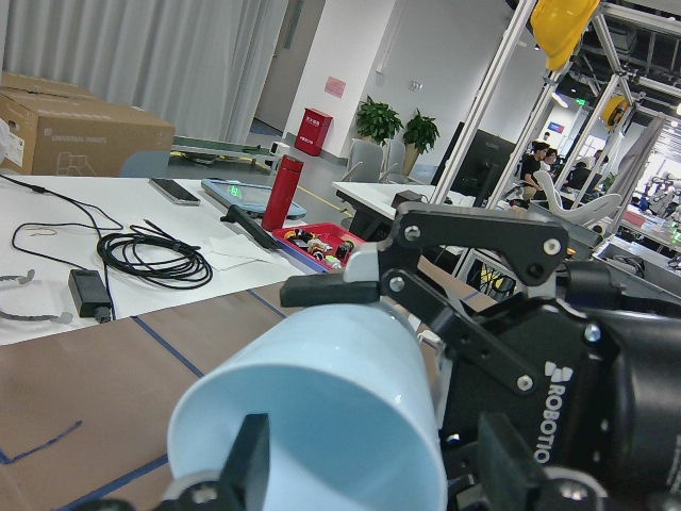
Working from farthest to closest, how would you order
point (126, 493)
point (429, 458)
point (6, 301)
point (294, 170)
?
point (294, 170), point (6, 301), point (126, 493), point (429, 458)

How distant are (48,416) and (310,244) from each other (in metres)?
0.902

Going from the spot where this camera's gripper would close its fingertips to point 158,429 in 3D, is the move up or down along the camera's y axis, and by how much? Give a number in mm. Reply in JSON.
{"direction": "down", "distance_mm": 136}

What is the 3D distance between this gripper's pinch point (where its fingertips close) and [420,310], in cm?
4.6

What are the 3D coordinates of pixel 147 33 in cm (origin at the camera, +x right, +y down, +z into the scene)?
(-143.2, -163.9, 360.3)

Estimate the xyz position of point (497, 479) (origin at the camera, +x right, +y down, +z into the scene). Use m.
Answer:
(0.043, 0.062, 0.138)

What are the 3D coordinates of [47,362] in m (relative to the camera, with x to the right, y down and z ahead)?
(-0.350, 0.124, 0.582)

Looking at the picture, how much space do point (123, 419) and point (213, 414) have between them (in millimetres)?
450

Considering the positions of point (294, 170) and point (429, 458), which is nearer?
point (429, 458)

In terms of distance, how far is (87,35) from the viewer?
3.295 m

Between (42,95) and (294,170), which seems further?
(42,95)

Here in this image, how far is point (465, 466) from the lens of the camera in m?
0.187

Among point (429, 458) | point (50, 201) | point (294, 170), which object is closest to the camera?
point (429, 458)

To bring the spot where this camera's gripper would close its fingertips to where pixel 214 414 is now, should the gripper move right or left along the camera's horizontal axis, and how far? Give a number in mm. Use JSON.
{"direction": "left", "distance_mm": 56}

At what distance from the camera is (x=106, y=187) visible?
1.291 meters

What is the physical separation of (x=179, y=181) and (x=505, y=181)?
120.1cm

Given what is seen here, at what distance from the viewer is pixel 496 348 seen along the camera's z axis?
6.99 inches

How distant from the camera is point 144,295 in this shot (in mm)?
918

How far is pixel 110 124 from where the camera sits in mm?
2827

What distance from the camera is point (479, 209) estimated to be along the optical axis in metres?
0.194

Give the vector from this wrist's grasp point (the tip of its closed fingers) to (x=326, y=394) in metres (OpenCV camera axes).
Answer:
(-0.019, -0.007, 0.022)

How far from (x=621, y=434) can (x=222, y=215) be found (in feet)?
4.418

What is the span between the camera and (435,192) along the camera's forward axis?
4.607 ft

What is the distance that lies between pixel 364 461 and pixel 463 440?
41 mm

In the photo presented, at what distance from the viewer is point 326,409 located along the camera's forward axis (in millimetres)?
183

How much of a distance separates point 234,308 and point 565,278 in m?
0.667
